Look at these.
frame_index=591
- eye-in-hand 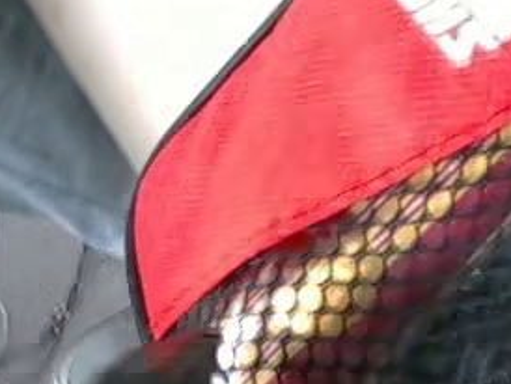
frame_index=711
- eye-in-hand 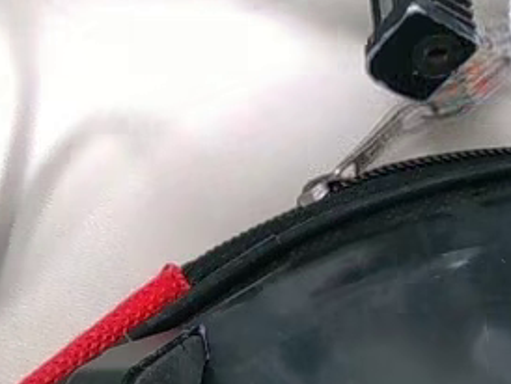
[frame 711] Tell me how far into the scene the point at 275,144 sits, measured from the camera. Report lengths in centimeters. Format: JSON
{"estimate_cm": 15.0}

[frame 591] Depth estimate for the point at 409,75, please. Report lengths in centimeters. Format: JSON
{"estimate_cm": 12.7}

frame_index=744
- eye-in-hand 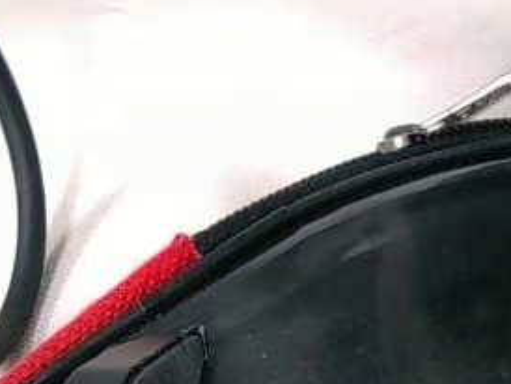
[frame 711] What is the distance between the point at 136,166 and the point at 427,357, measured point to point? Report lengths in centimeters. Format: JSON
{"estimate_cm": 7.4}

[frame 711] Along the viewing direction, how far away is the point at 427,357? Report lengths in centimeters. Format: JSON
{"estimate_cm": 10.3}

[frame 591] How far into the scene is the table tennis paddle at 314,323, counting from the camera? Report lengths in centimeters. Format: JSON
{"estimate_cm": 11.9}

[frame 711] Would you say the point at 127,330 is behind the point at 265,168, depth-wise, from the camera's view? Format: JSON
{"estimate": false}

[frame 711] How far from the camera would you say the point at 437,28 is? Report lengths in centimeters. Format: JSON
{"estimate_cm": 10.2}

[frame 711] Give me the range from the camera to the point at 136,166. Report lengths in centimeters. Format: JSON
{"estimate_cm": 15.2}

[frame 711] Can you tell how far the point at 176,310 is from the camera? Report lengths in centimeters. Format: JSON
{"estimate_cm": 10.7}

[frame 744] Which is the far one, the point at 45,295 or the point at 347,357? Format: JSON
{"estimate": "point at 45,295"}

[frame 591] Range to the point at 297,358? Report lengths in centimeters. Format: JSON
{"estimate_cm": 11.9}

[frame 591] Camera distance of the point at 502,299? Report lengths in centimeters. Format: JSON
{"estimate_cm": 9.8}

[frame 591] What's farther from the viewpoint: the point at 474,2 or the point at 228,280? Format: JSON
{"estimate": "point at 228,280"}

